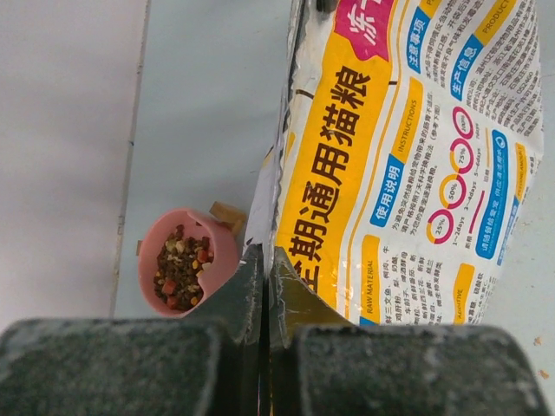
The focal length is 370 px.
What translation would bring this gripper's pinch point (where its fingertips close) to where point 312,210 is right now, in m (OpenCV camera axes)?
(0.019, -0.018, 0.011)

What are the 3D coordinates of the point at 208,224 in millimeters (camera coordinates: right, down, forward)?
(-76, 19, 412)

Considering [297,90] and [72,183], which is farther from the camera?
[72,183]

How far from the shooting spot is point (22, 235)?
47.5 cm

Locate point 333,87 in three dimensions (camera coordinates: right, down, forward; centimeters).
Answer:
(2.4, -5.3, 16.3)

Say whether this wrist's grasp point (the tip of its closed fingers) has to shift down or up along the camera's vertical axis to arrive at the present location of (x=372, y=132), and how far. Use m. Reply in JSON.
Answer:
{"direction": "up", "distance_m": 0.054}

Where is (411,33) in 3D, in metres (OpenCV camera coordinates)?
(0.066, -0.086, 0.183)

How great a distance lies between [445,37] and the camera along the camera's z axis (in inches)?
7.51

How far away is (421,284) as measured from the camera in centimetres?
18.4

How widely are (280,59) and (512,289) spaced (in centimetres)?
36.5

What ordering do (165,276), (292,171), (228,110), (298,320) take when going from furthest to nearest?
(228,110), (165,276), (292,171), (298,320)

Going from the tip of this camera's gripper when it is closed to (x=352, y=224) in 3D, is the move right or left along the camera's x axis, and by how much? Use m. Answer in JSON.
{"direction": "right", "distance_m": 0.037}

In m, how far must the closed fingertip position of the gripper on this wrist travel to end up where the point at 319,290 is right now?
0.03

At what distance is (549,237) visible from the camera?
30.2cm

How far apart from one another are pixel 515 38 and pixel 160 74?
1.764 ft

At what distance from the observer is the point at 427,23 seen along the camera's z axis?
0.609 ft

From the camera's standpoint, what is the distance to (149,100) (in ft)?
2.01

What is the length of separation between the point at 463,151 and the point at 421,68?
0.05 m

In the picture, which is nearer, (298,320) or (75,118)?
(298,320)

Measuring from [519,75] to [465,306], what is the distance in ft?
0.42

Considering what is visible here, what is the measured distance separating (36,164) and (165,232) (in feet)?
0.67

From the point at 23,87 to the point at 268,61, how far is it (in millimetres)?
329

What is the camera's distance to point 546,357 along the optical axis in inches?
11.32

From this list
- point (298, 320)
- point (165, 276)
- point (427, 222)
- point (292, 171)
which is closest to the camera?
point (298, 320)

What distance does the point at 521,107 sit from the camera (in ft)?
0.70

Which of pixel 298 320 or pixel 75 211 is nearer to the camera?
pixel 298 320

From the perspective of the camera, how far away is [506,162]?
209mm
